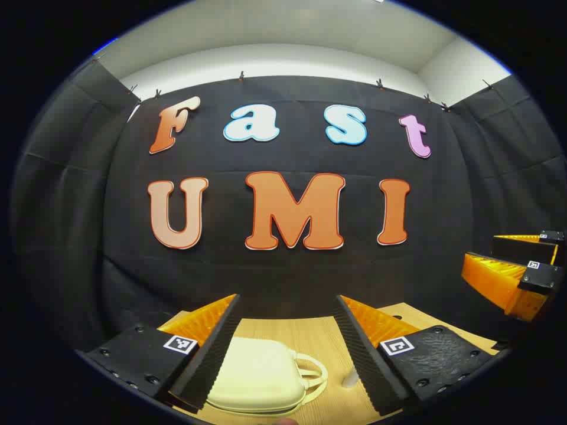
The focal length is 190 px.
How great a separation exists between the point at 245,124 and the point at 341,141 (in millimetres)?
405

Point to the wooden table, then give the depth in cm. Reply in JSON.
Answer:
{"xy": [297, 336], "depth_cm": 57.5}

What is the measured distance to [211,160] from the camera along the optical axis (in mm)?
684

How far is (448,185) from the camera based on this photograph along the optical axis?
701 mm

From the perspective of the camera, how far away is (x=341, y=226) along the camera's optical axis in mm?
686

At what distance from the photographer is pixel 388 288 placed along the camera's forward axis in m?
0.69

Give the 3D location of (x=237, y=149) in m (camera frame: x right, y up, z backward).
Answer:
(-0.185, 0.285, -0.688)

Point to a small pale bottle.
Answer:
[351,378]

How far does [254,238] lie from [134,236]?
1.945ft

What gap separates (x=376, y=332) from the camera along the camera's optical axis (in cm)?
7.5

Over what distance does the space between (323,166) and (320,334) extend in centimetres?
75.5

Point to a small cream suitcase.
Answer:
[258,378]

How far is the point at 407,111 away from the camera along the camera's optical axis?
0.71 m

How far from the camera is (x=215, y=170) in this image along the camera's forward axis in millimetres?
683

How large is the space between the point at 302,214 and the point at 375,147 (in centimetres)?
46.7

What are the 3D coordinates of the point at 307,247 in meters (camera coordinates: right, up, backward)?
(0.089, -0.150, -0.685)

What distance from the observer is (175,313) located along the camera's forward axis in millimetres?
681
